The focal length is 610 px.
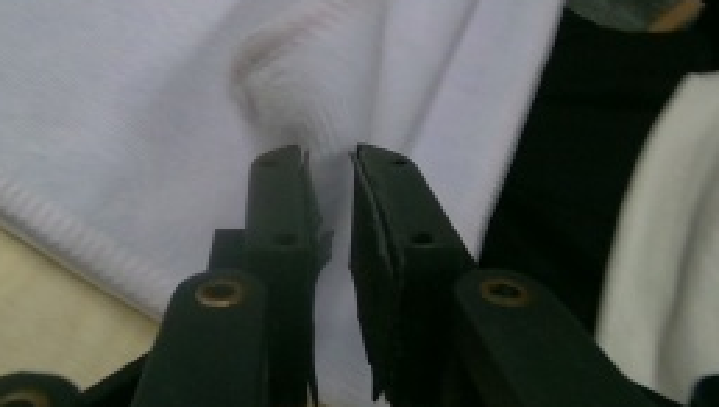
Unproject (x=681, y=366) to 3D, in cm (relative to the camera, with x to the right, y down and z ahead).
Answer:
(10.8, 5.5, 22.8)

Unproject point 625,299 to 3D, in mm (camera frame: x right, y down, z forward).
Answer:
(95, 34, 238)

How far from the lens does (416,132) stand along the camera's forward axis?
205mm

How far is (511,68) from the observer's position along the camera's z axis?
0.240m

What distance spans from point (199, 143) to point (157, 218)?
2.7 centimetres

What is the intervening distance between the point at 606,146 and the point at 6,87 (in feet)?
0.799

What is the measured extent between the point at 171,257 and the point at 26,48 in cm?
7.9

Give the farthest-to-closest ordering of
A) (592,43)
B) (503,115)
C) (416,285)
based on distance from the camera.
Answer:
(592,43) → (503,115) → (416,285)

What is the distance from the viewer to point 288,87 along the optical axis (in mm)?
135

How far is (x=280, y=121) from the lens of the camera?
0.137 metres

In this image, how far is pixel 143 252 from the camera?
0.156 m

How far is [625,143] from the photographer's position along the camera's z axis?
28.8cm

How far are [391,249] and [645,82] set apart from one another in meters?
0.273

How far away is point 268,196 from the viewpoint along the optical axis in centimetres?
9.2

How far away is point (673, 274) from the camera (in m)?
0.250

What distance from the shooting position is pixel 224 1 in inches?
7.86

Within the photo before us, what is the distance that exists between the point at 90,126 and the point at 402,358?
0.123m

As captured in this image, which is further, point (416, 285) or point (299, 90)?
point (299, 90)

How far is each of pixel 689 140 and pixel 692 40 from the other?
0.271ft

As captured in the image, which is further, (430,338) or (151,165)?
(151,165)

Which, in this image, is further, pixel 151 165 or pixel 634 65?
pixel 634 65

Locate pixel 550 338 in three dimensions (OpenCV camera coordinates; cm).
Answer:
(1.9, 1.3, 6.5)

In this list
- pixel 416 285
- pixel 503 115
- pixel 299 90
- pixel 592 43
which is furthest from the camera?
pixel 592 43
